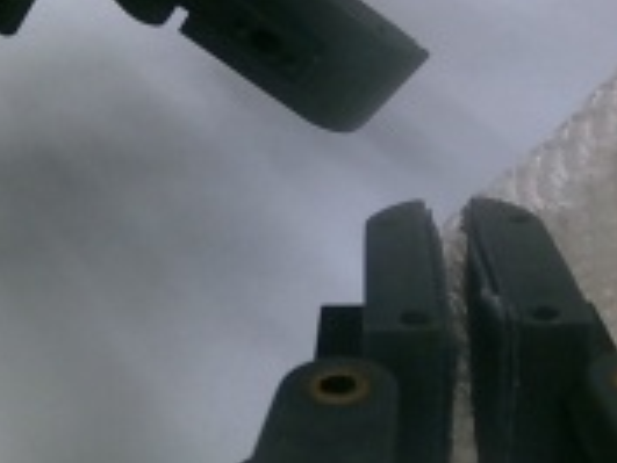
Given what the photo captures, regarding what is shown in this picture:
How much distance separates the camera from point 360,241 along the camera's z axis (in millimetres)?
204

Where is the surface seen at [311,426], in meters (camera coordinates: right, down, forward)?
(0.000, 0.017, 0.065)

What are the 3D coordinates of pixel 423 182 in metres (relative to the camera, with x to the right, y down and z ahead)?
(0.033, -0.014, 0.214)

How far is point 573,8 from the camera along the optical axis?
255mm

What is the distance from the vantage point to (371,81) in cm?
14.0

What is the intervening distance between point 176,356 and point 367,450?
0.14 metres

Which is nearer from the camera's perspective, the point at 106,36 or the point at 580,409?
the point at 580,409

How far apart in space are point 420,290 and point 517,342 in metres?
0.01

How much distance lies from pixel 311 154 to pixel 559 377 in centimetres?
16.2

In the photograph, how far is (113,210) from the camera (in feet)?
0.74

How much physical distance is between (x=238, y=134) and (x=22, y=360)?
0.294 feet

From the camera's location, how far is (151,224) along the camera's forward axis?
0.719 feet

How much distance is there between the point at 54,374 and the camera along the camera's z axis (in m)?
0.19

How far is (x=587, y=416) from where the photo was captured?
6.5cm

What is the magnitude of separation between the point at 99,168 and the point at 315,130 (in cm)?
6.7

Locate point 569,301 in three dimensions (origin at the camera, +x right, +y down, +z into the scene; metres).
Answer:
(0.026, 0.007, 0.074)

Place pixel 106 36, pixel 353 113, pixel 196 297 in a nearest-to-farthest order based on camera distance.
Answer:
pixel 353 113 < pixel 196 297 < pixel 106 36

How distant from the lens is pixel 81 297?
207 mm

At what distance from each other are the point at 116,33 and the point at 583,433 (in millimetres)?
252

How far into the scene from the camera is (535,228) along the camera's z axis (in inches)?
3.63

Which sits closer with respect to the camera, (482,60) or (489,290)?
(489,290)

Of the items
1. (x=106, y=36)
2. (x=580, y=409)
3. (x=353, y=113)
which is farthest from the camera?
(x=106, y=36)

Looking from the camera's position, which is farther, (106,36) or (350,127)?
(106,36)
